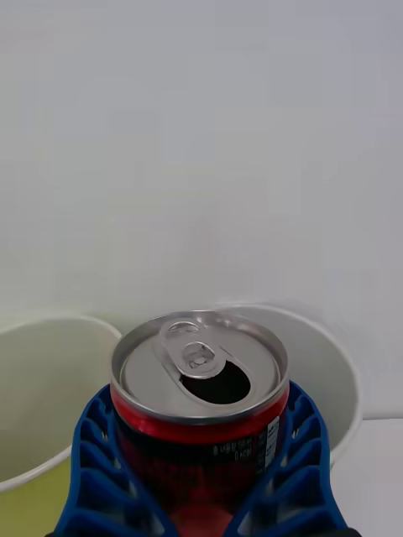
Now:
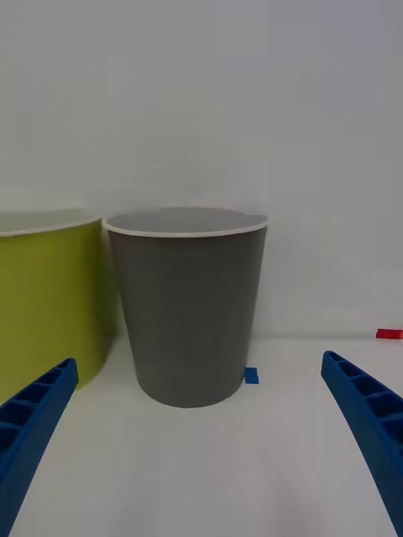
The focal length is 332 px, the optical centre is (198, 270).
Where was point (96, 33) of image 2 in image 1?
[87, 99]
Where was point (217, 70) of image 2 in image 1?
[271, 143]
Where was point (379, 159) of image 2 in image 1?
out of view
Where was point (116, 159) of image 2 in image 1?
[132, 262]
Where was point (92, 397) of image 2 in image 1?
out of view
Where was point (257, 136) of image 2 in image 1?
[323, 225]
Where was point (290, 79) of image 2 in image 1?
[376, 150]
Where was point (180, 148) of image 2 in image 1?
[218, 244]
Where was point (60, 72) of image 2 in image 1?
[39, 158]
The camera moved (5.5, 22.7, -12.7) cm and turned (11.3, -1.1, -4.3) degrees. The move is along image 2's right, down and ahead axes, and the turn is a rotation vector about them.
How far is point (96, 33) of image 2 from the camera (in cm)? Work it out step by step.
Match in image 1: (87, 99)
Lens distortion: too large to triangulate
Depth ≈ 44.7 cm
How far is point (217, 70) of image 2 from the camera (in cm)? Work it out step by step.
Match in image 1: (271, 143)
Lens distortion: small
With the camera's turn undone = (271, 143) rotated by (-11.3, 1.1, 4.3) degrees = (280, 219)
Disparity in y = 219 - 70 = 149 px
Pixels from centre = 219 - 270 = -51 px
Depth = (focal length × move down - pixels from centre × move ahead) / disparity = (332 × 22.7 - (-51) × (-12.7)) / 149 = (7536.4 - 647.7) / 149 = 6888.7 / 149 = 46.2 cm
